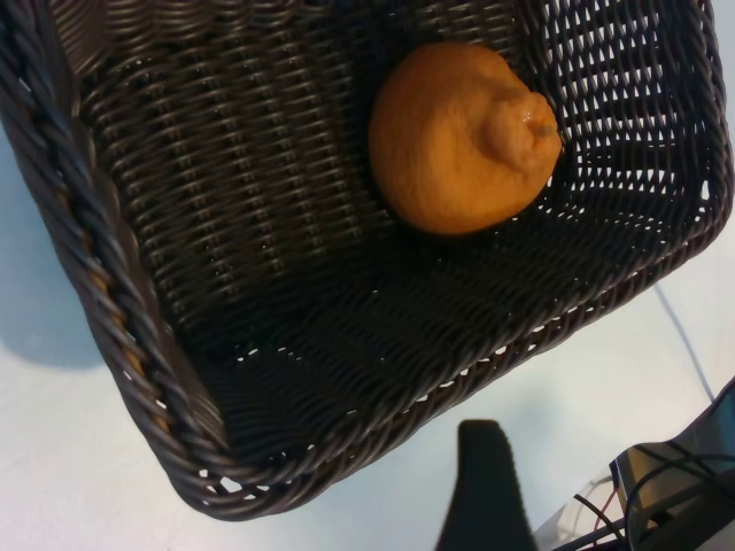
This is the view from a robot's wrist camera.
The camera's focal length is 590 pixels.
1. How far back from the lens is the surface at (132, 507)? [centimetres] Roughly is fine. Leave out the unit.
26
2. How far does the surface at (176, 316) lie from the point of view of this shot? [centimetres] Roughly is fine. Leave out the unit.
25
3. what depth is the surface at (68, 266) at
[centimetres] Roughly is fine. Leave out the unit.
16
4. Quick one: depth of the surface at (694, 108)? [centimetres] Roughly is fine. Leave out the unit.
30
